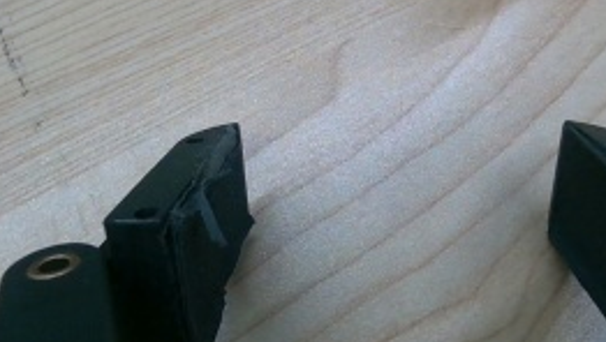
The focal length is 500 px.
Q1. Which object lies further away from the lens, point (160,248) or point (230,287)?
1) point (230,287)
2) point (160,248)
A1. 1)

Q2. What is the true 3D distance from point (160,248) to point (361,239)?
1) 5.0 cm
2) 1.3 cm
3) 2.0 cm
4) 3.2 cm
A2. 1)

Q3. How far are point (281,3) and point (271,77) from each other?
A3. 2.4 cm

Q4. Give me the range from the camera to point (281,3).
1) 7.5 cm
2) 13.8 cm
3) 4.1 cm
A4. 2)

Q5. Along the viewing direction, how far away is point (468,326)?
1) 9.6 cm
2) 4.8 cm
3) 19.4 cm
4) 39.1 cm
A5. 1)

